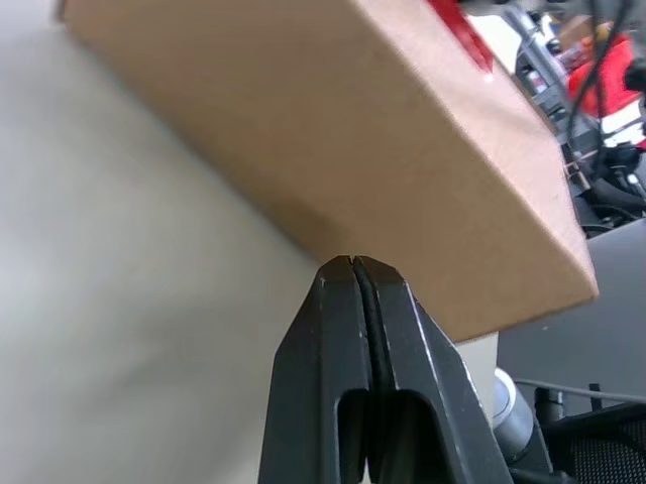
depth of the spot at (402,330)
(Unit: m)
0.065
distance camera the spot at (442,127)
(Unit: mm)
82
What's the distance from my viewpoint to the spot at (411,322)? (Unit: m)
0.067
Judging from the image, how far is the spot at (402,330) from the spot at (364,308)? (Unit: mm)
9
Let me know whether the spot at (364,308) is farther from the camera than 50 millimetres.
Yes.
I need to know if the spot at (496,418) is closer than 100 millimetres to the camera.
No.
